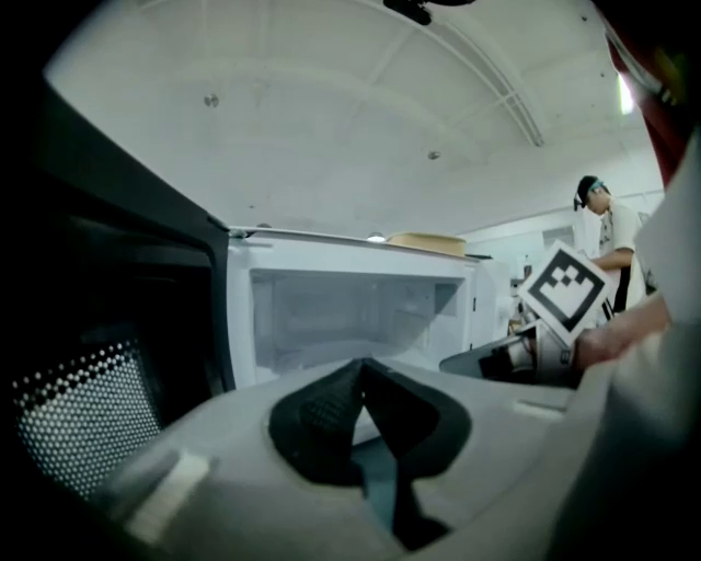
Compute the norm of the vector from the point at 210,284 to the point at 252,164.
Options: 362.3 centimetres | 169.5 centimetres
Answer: 362.3 centimetres
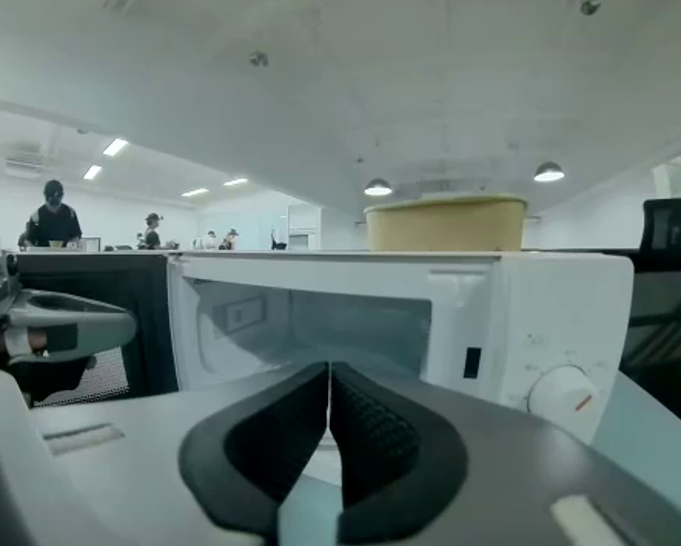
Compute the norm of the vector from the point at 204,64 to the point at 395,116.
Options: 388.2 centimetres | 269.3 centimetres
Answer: 269.3 centimetres
